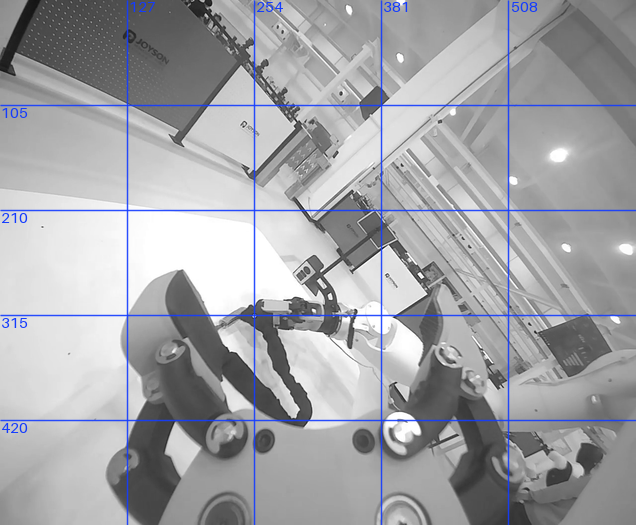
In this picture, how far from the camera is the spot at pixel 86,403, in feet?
0.7 feet

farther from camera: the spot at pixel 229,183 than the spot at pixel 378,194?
nope

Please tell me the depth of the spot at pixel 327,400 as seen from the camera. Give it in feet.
1.7 feet

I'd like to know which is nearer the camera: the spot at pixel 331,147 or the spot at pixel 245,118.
the spot at pixel 245,118

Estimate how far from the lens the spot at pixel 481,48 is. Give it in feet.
8.8 feet

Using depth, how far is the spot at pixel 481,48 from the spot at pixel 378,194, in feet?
9.4 feet

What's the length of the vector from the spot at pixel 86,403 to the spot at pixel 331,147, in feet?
16.1 feet

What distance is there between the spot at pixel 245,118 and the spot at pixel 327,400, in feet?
10.9 feet

